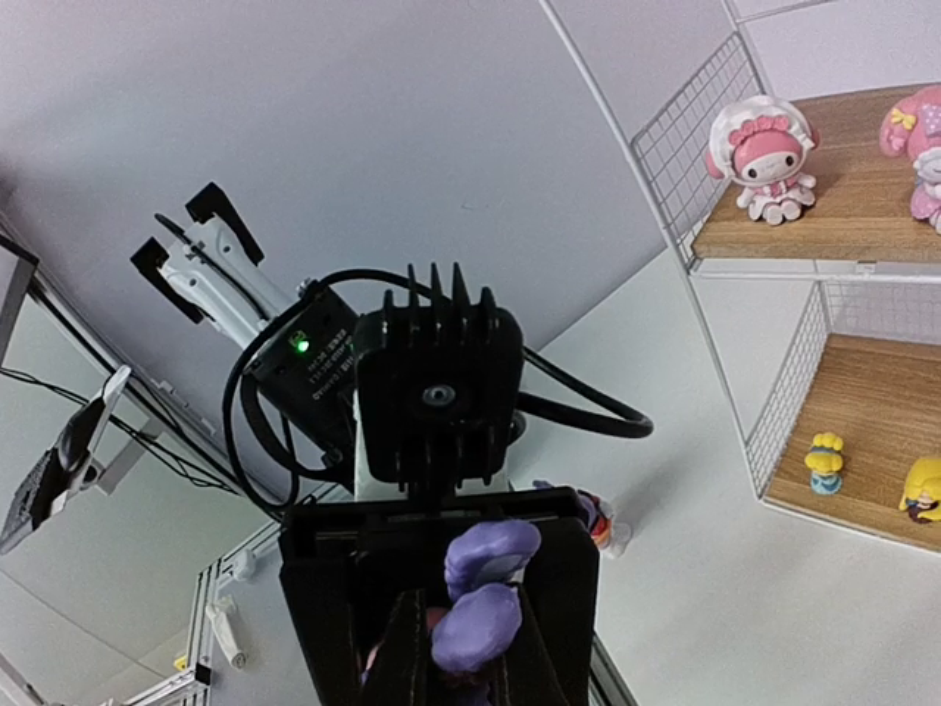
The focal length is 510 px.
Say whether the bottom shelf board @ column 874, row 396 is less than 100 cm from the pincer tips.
Yes
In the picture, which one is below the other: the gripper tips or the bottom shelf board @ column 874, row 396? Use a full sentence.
The gripper tips appear below the bottom shelf board @ column 874, row 396 in the picture.
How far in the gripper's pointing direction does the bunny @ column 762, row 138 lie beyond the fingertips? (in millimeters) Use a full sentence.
The remaining forward travel before the fingers are even with the bunny @ column 762, row 138 is 147 mm.
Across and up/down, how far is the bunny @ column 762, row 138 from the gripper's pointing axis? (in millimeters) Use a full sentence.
Move the gripper 138 mm to the right and 92 mm up.
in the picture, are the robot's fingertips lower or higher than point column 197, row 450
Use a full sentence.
The robot's fingertips are lower in the picture.
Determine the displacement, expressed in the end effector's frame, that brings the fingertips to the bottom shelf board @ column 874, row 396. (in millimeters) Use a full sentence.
It's 359 mm to the right, 92 mm down and 218 mm forward.
